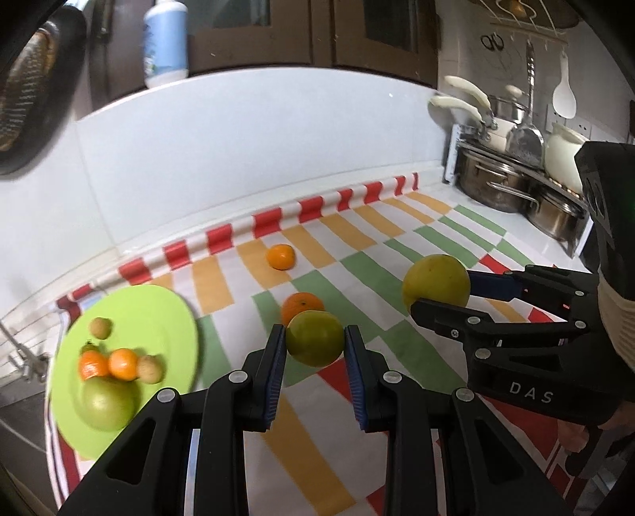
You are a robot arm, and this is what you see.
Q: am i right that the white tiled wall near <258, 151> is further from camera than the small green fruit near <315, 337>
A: Yes.
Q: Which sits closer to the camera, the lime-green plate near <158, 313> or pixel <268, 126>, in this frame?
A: The lime-green plate near <158, 313>.
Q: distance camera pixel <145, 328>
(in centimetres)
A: 22.0 cm.
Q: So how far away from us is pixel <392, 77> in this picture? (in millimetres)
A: 397 mm.
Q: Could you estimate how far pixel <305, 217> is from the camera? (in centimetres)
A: 38.4 cm.
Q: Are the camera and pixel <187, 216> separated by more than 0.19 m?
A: Yes.
